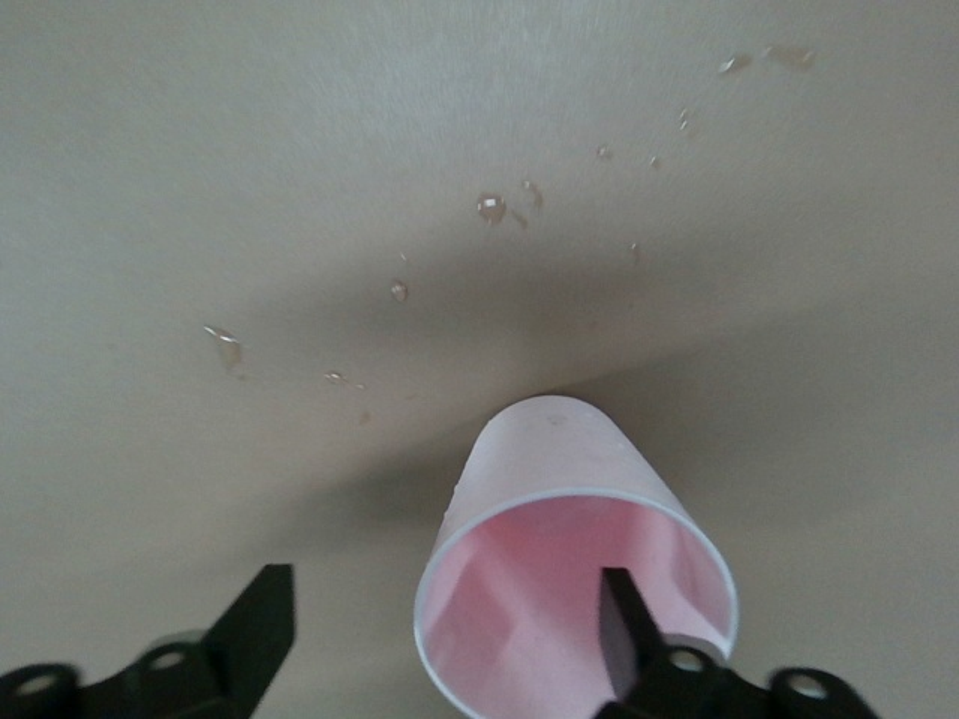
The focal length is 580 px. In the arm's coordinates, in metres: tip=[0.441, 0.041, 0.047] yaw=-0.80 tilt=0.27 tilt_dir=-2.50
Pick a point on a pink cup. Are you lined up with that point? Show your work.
Pink cup: pixel (487, 625)
Going straight down, the gripper lands at: (447, 585)
Error right in the image ~ 0.012 m
Error up in the image ~ -0.015 m
Image right, in the arm's axes = (cos(yaw), sin(yaw)) = (cos(-0.80), sin(-0.80)) = (0.697, -0.717)
Image up, in the arm's axes = (-sin(yaw), cos(yaw)) = (0.717, 0.697)
Move = error right * image right + error up * image up = 0.012 * (0.697, -0.717) + (-0.015) * (0.717, 0.697) = (-0.002, -0.019) m
Target = tip + move = (0.441, 0.041) + (-0.002, -0.019) = (0.439, 0.022) m
Distance to move = sqrt((-0.002)**2 + (-0.019)**2) = 0.019 m
Lined up (within 0.02 m)? 0.019 < 0.02, so yes
